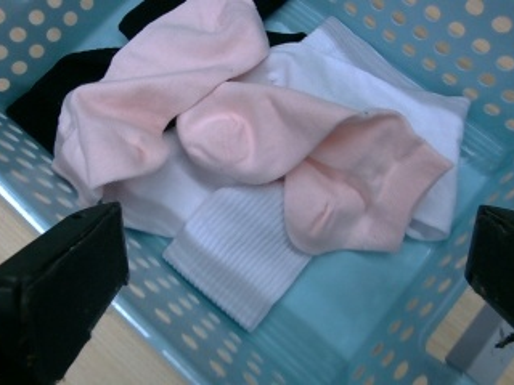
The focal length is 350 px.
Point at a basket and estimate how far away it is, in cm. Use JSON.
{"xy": [500, 52], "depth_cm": 17.2}
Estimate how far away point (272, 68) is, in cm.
20.1
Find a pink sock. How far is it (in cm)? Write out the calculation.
Pixel: (360, 182)
Edge pixels: (304, 251), (413, 135)
Apparent size = √((413 − 304)² + (251 − 135)²) = 159 px
Real size ≈ 8.4 cm
Depth = focal length × real size / apparent size = 350 × 8.4 / 159 = 18.5 cm
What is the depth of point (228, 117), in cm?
19.0
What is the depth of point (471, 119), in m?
0.216
